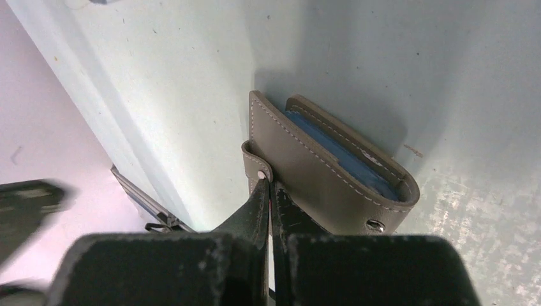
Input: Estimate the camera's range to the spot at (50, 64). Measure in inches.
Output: 13.0
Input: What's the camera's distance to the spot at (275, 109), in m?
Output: 0.110
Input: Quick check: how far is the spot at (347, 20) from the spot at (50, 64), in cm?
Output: 39.1
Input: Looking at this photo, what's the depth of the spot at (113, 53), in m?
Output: 0.193
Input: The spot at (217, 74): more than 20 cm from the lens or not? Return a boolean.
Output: False
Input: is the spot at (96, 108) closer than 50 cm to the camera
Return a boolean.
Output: True
